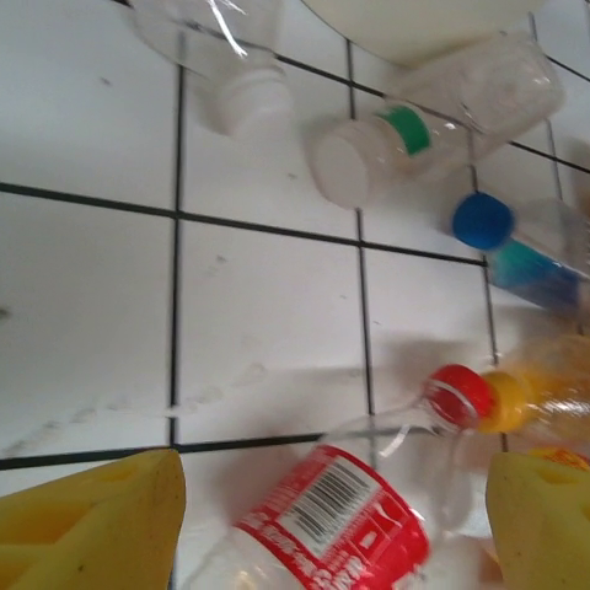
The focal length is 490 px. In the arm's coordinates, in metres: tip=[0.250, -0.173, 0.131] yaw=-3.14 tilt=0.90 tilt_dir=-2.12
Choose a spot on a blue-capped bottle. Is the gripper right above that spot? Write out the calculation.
Blue-capped bottle: pixel (540, 252)
Spot straight below the gripper: (163, 451)
Error right in the image: about 0.191 m
Error up in the image: about 0.108 m
Image right, in the arm's axes = (cos(yaw), sin(yaw)) = (cos(-3.14), sin(-3.14)) = (-1.000, -0.002)
Image up, in the arm's axes = (-sin(yaw), cos(yaw)) = (0.002, -1.000)
Move = error right * image right + error up * image up = 0.191 * (-1.000, -0.002) + 0.108 * (0.002, -1.000) = (-0.191, -0.108) m
Goal = tip + move = (0.250, -0.173) + (-0.191, -0.108) = (0.059, -0.281) m
Distance to move = sqrt((-0.191)^2 + (-0.108)^2) = 0.219 m
Lined up (within 0.02 m)? 0.219 >= 0.02, so no
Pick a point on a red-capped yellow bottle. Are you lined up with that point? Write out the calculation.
Red-capped yellow bottle: pixel (577, 381)
Spot straight below the gripper: (163, 451)
Error right in the image: about 0.204 m
Error up in the image: about 0.035 m
Image right, in the arm's axes = (cos(yaw), sin(yaw)) = (cos(-3.14), sin(-3.14)) = (-1.000, -0.002)
Image up, in the arm's axes = (-sin(yaw), cos(yaw)) = (0.002, -1.000)
Move = error right * image right + error up * image up = 0.204 * (-1.000, -0.002) + 0.035 * (0.002, -1.000) = (-0.204, -0.035) m
Goal = tip + move = (0.250, -0.173) + (-0.204, -0.035) = (0.046, -0.208) m
Distance to move = sqrt((-0.204)^2 + (-0.035)^2) = 0.207 m
Lined up (within 0.02 m)? 0.207 >= 0.02, so no
